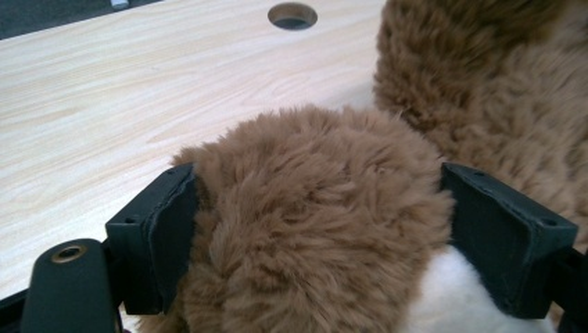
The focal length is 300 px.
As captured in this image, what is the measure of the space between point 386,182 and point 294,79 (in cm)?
17.7

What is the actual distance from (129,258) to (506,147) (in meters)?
0.130

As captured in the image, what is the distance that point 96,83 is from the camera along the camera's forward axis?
23.9 centimetres

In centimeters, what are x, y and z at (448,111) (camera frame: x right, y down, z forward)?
(6.2, -2.2, 12.0)

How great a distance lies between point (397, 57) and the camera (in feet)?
0.397

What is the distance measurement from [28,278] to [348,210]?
7.01 inches

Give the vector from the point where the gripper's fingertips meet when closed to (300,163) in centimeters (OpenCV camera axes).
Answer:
(-0.8, -0.9, -2.4)

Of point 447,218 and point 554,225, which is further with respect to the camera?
point 447,218

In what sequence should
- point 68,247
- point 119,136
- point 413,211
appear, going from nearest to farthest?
point 68,247
point 413,211
point 119,136

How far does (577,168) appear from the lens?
0.115 m

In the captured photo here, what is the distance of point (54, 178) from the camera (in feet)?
0.627

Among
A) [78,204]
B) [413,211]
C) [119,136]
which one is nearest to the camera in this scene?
[413,211]

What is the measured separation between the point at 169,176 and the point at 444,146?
0.101 metres

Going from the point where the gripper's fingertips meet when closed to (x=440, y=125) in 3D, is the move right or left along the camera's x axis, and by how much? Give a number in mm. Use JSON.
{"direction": "right", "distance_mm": 50}

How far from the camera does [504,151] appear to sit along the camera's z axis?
114 millimetres

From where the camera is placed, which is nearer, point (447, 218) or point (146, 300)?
point (146, 300)

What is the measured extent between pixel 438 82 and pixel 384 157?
0.047 m

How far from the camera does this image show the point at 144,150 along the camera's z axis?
20.6 centimetres

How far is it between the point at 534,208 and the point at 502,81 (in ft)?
0.204

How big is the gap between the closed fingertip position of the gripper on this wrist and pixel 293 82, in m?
0.154

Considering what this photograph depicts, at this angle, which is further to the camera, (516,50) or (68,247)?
(516,50)

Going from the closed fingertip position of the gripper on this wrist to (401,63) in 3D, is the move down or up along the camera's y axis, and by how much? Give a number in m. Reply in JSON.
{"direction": "up", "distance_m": 0.049}

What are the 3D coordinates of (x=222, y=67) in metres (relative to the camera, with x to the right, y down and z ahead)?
(-0.061, -0.084, 0.255)

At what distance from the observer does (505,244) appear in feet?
0.240

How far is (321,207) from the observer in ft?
0.281

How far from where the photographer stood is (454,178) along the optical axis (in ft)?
0.310

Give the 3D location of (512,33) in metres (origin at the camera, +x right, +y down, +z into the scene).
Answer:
(0.075, -0.046, 0.102)
